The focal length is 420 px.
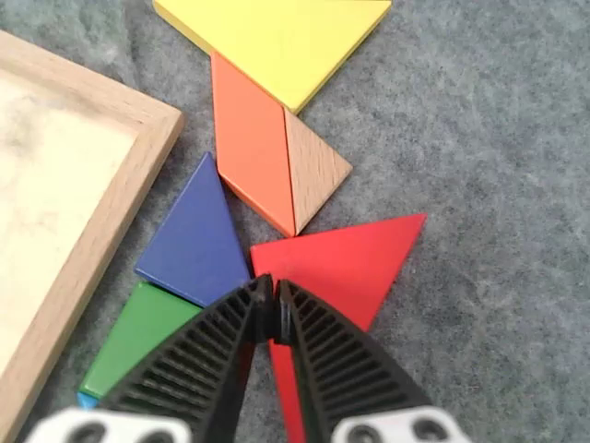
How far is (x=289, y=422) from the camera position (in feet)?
0.447

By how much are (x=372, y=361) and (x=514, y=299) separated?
0.098 m

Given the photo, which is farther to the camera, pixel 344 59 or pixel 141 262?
pixel 344 59

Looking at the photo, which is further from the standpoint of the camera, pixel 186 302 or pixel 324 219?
pixel 324 219

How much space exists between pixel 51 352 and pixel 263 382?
0.215 feet

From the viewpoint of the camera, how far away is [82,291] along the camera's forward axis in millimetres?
129

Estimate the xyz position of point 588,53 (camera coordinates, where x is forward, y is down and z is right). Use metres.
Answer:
(0.199, -0.078, 0.142)

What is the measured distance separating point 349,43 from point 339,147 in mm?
42

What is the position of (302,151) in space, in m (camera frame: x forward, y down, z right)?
(0.157, -0.025, 0.004)

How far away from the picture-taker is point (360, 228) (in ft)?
0.498

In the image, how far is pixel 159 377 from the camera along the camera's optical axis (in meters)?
0.090

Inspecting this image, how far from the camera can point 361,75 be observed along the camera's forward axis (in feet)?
0.577

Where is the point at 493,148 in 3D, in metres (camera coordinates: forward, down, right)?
(0.178, -0.029, 0.086)

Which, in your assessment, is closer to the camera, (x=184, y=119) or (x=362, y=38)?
(x=184, y=119)

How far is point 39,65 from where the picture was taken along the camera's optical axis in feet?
0.466

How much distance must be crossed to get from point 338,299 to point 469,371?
0.056m

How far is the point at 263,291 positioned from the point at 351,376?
0.036 metres

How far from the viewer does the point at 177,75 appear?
16.1 cm

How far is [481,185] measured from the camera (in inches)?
6.79

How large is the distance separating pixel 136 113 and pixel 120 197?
29 mm

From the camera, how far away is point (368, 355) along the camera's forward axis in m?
0.095
